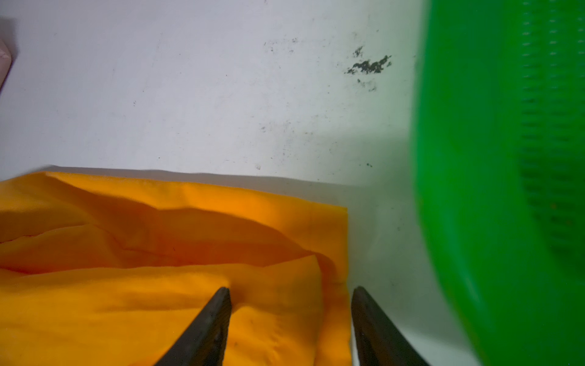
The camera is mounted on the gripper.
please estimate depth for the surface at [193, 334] 6.6 centimetres.
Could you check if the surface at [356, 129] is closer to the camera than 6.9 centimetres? No.
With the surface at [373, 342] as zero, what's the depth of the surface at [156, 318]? 4.9 centimetres.
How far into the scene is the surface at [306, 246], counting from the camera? 12.6 centimetres.
